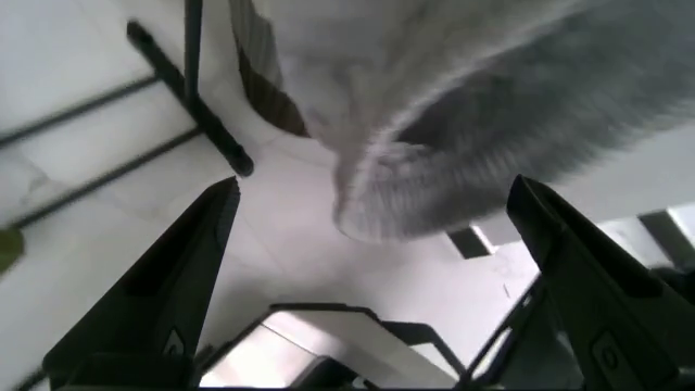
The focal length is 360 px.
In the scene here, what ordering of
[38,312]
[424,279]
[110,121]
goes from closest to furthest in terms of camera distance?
[38,312]
[110,121]
[424,279]

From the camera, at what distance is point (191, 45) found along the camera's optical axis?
0.584 m

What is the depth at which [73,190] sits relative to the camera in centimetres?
64.5

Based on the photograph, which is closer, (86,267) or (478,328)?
(86,267)

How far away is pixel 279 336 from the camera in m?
0.470

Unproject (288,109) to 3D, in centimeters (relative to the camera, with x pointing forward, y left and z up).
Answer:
(73.9, 11.7, 18.2)

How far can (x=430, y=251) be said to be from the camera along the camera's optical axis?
34.85 inches

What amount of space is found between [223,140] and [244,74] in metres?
0.147

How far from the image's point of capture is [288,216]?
772mm

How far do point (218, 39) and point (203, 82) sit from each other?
121 mm

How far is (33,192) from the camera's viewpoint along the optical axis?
62.1 cm

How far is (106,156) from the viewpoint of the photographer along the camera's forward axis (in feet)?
2.228

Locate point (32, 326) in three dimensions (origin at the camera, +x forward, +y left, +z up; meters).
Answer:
(0.574, 0.516, -0.216)

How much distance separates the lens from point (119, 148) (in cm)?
69.2

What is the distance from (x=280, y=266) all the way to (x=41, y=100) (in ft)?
1.834

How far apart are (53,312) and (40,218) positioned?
6.53 inches

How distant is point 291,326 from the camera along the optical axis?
0.471 m

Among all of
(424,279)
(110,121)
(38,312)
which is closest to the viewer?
(38,312)

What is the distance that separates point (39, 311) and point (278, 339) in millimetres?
439

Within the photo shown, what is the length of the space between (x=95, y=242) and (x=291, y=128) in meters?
0.451

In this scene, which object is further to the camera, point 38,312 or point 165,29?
point 165,29

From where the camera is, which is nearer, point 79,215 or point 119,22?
point 79,215

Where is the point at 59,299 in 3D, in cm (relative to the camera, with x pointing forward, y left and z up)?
(59.7, 49.0, -17.8)
